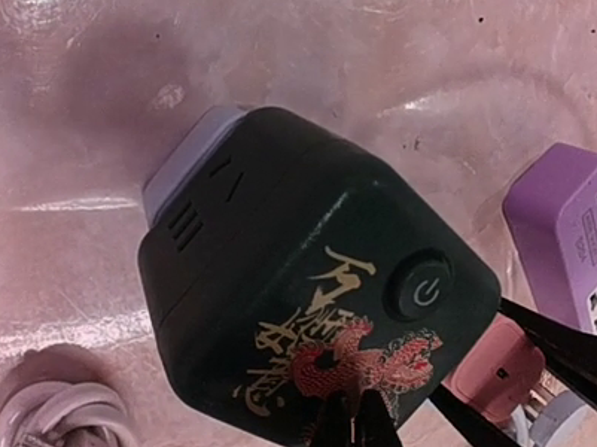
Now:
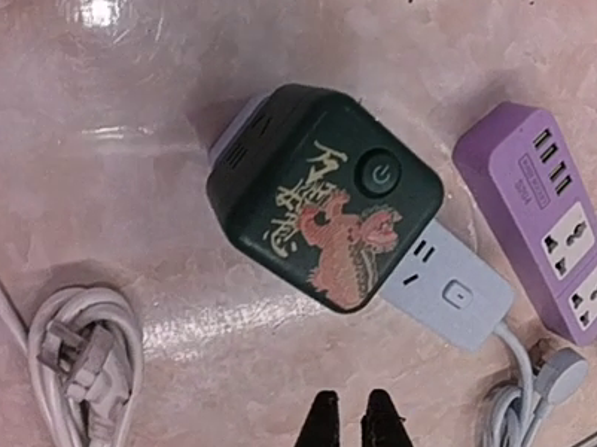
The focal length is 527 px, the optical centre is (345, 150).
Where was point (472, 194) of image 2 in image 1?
[517, 246]
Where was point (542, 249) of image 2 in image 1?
[587, 307]
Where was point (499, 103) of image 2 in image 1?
[553, 144]
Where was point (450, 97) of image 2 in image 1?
[508, 137]
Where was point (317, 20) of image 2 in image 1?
[378, 35]
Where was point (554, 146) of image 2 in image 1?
out of view
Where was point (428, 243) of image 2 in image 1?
hidden
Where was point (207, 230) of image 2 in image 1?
hidden
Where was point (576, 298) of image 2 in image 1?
out of view
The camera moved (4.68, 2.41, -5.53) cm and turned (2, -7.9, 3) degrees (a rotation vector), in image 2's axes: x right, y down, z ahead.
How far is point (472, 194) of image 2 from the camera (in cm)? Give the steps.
In image 1: (517, 246)
Lens distortion: too large to triangulate
Depth by eye ≈ 27.5 cm
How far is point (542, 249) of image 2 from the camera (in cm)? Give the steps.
In image 1: (587, 307)
Lens distortion: too large to triangulate
Depth by eye ≈ 26.4 cm
